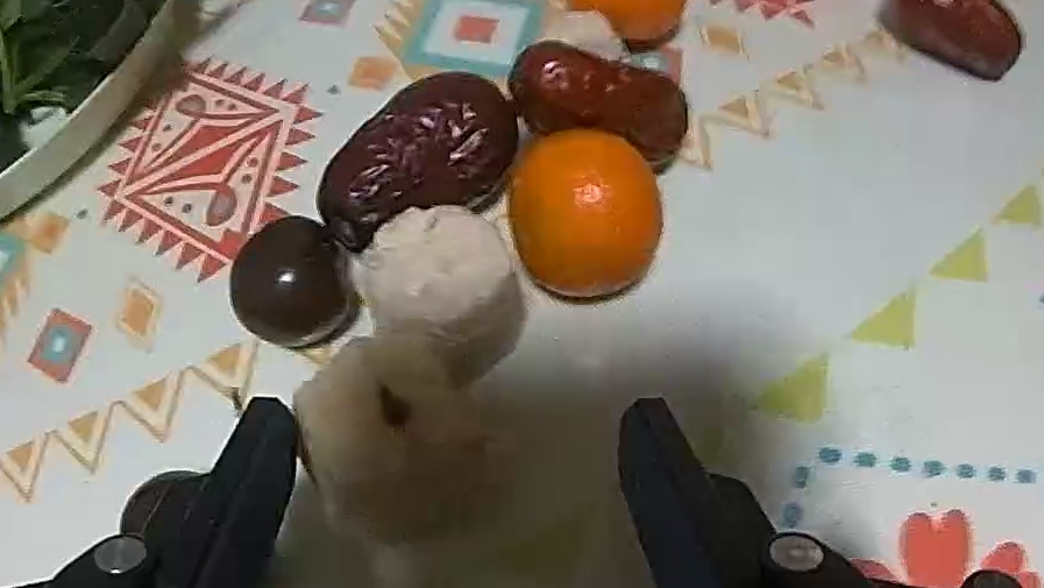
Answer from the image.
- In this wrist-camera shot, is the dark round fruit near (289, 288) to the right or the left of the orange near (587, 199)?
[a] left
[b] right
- a
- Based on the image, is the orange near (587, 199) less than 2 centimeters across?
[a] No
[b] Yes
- a
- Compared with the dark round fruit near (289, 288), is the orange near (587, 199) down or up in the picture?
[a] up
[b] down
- a
